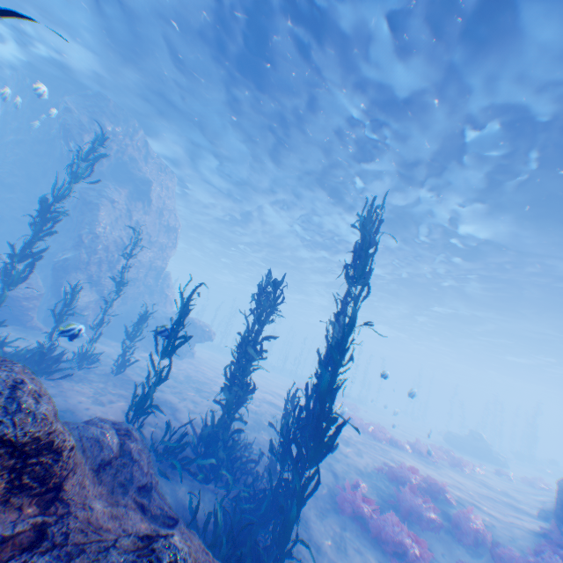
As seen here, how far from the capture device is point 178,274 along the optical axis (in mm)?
74875

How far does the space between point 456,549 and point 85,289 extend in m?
18.6

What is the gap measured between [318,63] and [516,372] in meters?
57.5

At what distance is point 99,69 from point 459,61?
1586 cm

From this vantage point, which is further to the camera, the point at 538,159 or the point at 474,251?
the point at 474,251

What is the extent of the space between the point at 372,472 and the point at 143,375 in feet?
34.1

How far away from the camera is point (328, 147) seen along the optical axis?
1366 centimetres

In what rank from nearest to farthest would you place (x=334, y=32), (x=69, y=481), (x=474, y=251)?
(x=69, y=481) < (x=334, y=32) < (x=474, y=251)

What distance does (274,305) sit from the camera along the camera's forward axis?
333 inches

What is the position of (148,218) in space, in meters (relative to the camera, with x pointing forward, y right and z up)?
(18.94, -8.97, 4.23)

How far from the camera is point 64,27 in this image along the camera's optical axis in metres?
12.3

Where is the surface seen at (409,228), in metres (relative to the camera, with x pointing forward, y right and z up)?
(17.80, 8.09, 3.36)

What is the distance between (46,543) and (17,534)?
0.78ft

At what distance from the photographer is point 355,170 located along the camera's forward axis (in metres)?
14.5

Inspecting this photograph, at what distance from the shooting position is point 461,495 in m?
11.3

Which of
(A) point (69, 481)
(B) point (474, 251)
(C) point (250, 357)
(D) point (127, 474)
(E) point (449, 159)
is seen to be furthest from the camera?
(B) point (474, 251)

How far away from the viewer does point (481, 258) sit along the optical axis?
18203 millimetres

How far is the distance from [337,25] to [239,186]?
12.3 meters

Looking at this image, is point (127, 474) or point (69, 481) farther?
point (127, 474)

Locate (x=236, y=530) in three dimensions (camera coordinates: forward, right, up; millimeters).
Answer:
(6035, -971, -5328)

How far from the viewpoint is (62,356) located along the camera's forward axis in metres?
9.55

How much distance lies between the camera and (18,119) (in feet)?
54.6

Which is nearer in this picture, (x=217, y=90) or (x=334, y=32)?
(x=334, y=32)
